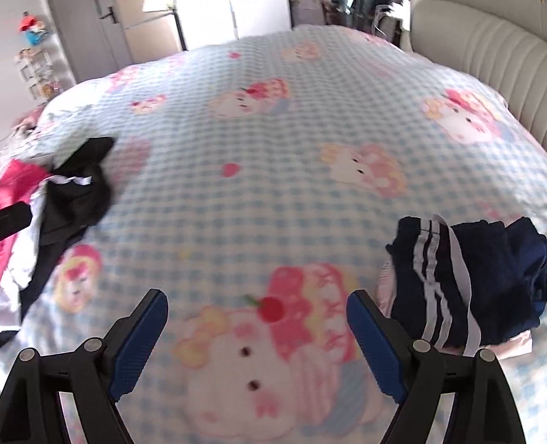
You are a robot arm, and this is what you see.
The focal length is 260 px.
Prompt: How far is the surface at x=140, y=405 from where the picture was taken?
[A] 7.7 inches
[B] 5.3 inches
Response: [A]

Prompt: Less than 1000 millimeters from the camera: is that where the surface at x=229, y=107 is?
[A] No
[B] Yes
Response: [B]

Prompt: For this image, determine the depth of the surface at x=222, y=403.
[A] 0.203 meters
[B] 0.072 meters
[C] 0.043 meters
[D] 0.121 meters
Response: [A]

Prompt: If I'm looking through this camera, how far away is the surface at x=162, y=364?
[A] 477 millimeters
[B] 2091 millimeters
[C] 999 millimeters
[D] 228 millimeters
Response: [D]

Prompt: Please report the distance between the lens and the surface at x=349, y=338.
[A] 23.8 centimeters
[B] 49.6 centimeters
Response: [A]

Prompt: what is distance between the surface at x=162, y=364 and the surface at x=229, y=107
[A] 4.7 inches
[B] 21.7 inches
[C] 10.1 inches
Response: [B]

